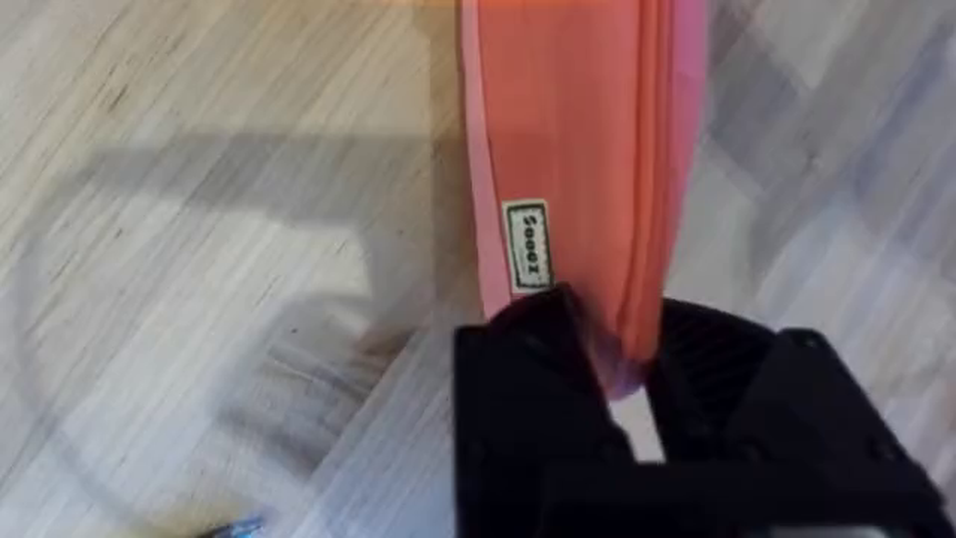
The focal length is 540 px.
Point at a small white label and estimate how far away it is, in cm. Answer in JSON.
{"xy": [525, 245], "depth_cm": 20.6}
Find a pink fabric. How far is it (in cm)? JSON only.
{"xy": [575, 135], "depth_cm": 18.7}
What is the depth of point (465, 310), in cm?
24.7
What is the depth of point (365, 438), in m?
0.24
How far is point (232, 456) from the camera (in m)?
0.23
